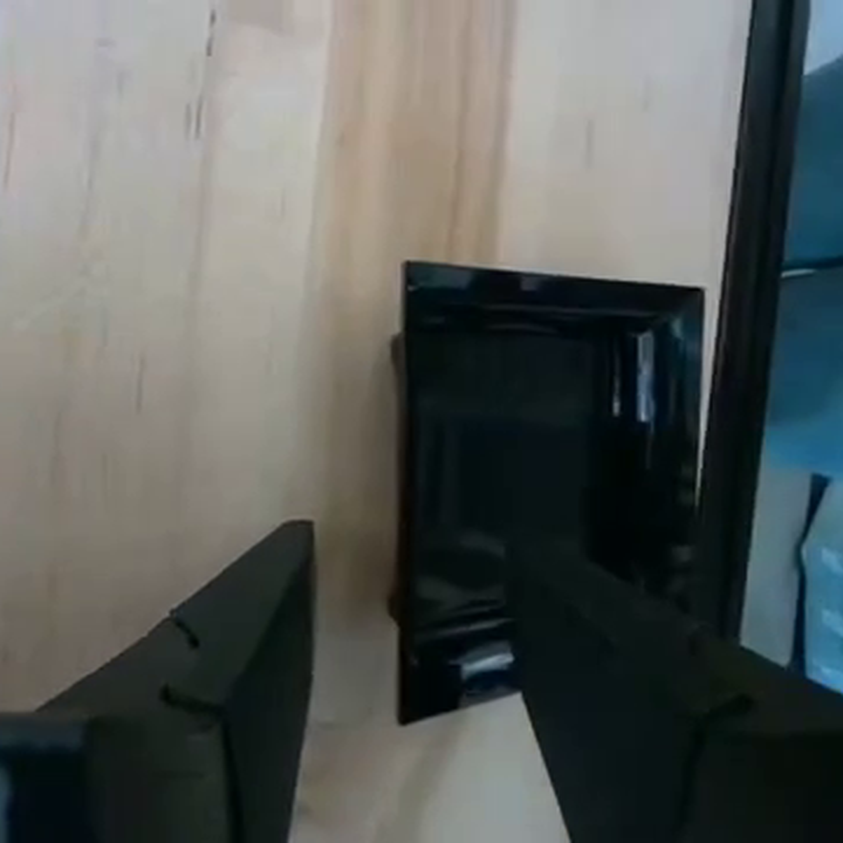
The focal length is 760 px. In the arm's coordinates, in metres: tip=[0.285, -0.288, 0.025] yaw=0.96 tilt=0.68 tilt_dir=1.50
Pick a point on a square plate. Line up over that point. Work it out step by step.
Square plate: at (546, 481)
Going straight down, the gripper lands at: (411, 560)
Offset right in the picture ≈ 0.022 m
Offset up in the picture ≈ 0.010 m
Picture right, in the arm's axes = (cos(yaw), sin(yaw)) = (cos(0.96), sin(0.96)) = (0.574, 0.819)
Picture up, in the arm's axes = (-sin(yaw), cos(yaw)) = (-0.819, 0.574)
Move = offset right × picture right + offset up × picture up = 0.022 × (0.574, 0.819) + 0.010 × (-0.819, 0.574) = (0.004, 0.024) m
Target = tip + move = (0.285, -0.288) + (0.004, 0.024) = (0.289, -0.264) m
Distance to move = √(0.004² + 0.024²) = 0.024 m
Lined up already (within 0.02 m)? 0.024 ≥ 0.02, so no
